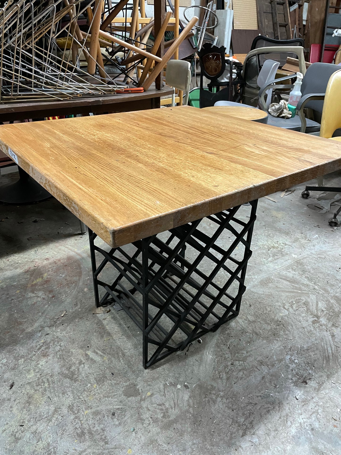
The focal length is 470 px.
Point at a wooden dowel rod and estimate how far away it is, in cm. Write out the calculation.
Location: (124, 44)
Endpoints: (81, 31), (161, 59)
Span in pixels = √((161 - 81)² + (59 - 31)²) = 85 px
Physical span ≈ 36.5 cm
Depth = focal length · physical span / span in pixels = 470 · 36.5 / 85 = 201.8 cm
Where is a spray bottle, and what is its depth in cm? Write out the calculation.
Location: (295, 94)
Endpoints: (291, 116), (300, 73)
Span in pixels = √((300 - 291)² + (116 - 73)²) = 44 px
Physical span ≈ 28.3 cm
Depth = focal length · physical span / span in pixels = 470 · 28.3 / 44 = 302.3 cm
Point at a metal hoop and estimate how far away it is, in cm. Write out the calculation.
Location: (202, 8)
Endpoints: (184, 9), (218, 23)
Span in pixels = √((218 - 184)² + (23 - 9)²) = 37 px
Physical span ≈ 38.9 cm
Depth = focal length · physical span / span in pixels = 470 · 38.9 / 37 = 494.1 cm
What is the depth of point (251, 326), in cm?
182.1
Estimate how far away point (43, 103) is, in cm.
200.7
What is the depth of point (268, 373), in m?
1.67
